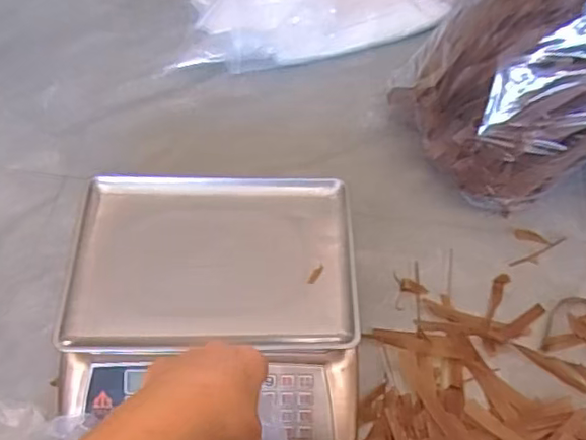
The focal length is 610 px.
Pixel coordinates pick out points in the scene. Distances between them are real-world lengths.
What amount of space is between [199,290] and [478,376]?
35.6 centimetres

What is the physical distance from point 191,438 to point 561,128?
66.8cm

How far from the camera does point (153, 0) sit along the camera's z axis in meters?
1.104

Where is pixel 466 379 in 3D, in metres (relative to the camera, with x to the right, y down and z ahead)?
(0.214, 0.197, 0.727)

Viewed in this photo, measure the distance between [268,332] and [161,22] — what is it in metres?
0.644

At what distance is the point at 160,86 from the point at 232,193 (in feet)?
1.088

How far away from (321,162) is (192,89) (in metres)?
0.252

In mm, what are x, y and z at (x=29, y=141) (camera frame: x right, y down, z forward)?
(-386, -113, 918)

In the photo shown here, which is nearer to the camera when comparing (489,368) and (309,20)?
(489,368)

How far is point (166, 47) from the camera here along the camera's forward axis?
1.049 metres

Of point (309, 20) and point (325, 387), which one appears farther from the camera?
point (309, 20)

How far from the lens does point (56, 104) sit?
0.965 metres

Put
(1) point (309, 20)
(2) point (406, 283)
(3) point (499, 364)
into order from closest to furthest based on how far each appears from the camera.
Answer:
(3) point (499, 364), (2) point (406, 283), (1) point (309, 20)

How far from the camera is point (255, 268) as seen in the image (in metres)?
0.718

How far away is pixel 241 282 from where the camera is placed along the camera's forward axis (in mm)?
708

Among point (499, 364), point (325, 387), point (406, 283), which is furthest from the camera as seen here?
point (406, 283)

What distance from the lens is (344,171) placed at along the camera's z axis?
3.032 ft

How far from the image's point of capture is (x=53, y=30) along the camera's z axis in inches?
41.84

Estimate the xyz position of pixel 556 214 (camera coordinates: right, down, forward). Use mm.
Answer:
(389, -8, 889)

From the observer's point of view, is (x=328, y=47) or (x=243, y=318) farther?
(x=328, y=47)

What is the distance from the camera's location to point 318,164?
937 mm

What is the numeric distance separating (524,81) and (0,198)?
718mm

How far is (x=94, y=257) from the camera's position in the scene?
0.695 metres
